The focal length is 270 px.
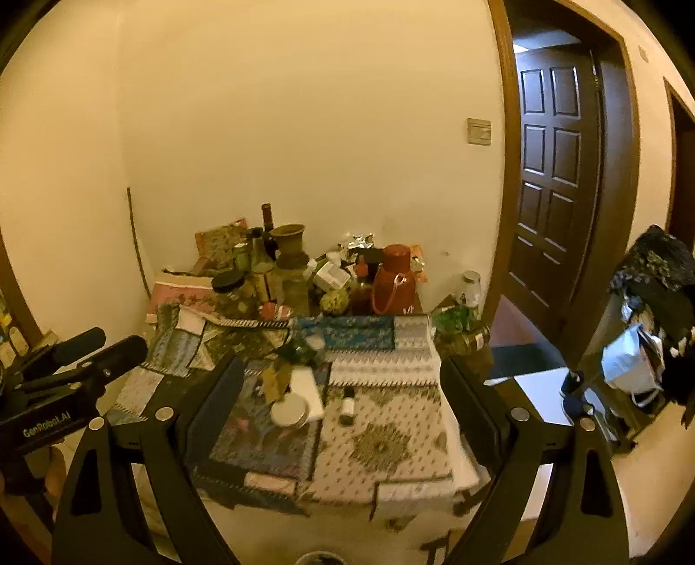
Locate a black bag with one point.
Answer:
[656, 270]

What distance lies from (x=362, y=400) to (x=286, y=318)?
297 millimetres

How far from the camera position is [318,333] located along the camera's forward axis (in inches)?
26.60

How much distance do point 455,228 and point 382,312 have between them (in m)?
0.474

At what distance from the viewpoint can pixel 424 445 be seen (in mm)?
382

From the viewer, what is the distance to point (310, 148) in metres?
0.786

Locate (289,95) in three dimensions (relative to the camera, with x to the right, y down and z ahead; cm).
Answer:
(-16.2, -62.0, 69.0)

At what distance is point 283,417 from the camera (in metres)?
0.438

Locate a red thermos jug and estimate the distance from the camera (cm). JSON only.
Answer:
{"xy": [393, 280], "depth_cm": 60.0}

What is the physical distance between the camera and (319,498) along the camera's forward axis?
0.319m

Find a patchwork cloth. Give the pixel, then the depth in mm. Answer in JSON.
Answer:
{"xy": [391, 439], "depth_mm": 402}

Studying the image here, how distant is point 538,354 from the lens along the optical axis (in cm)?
136.6

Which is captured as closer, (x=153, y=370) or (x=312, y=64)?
(x=153, y=370)

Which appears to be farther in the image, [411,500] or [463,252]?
[463,252]

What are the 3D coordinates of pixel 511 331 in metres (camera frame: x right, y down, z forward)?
(1.228, 0.310, 1.603)

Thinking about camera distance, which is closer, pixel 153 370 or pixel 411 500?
pixel 411 500

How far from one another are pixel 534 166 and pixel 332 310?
1.750 m

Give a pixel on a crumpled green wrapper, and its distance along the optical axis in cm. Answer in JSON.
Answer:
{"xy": [300, 348], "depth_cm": 52.2}

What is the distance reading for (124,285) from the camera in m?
0.927

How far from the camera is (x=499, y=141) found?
2.256ft

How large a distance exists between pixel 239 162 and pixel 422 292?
2.767 ft

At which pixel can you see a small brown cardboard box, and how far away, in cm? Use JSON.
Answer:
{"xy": [276, 380], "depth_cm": 48.5}

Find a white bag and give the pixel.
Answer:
(630,361)
